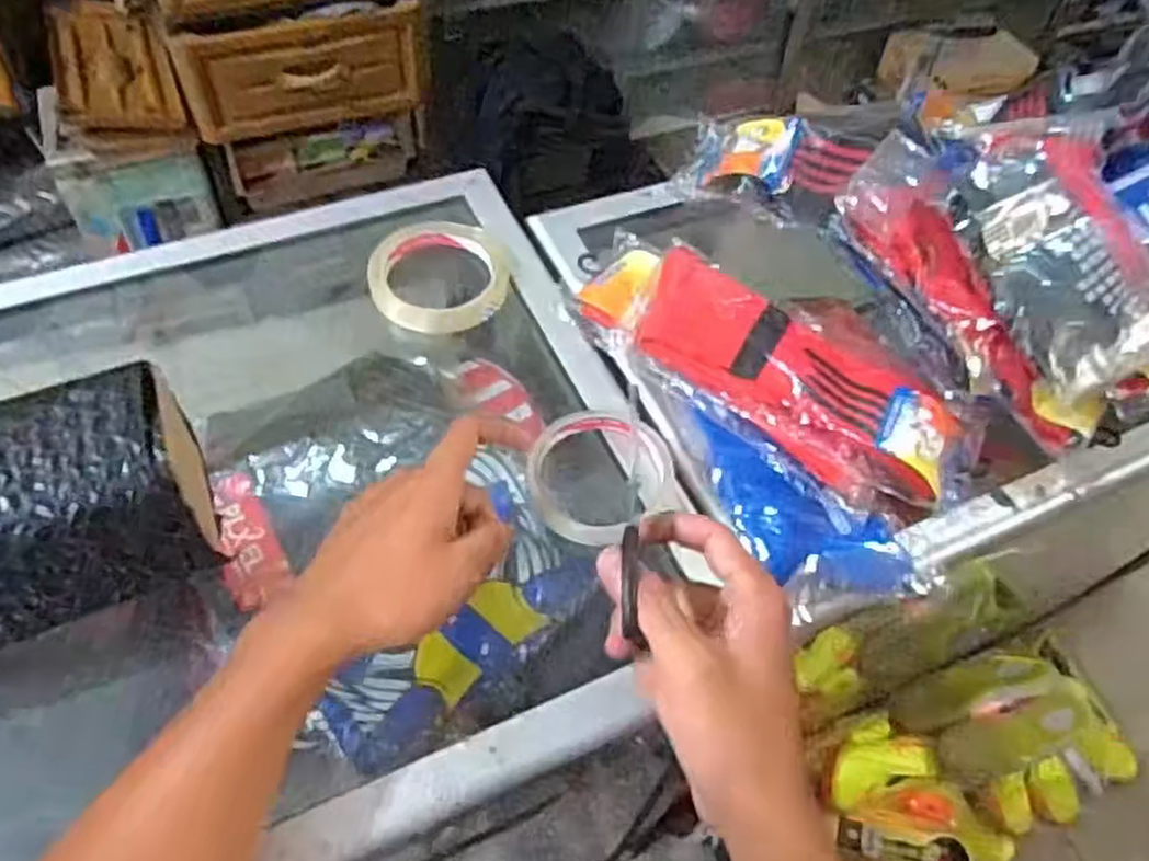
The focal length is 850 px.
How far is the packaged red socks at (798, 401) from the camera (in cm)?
57.6
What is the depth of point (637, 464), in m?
0.51
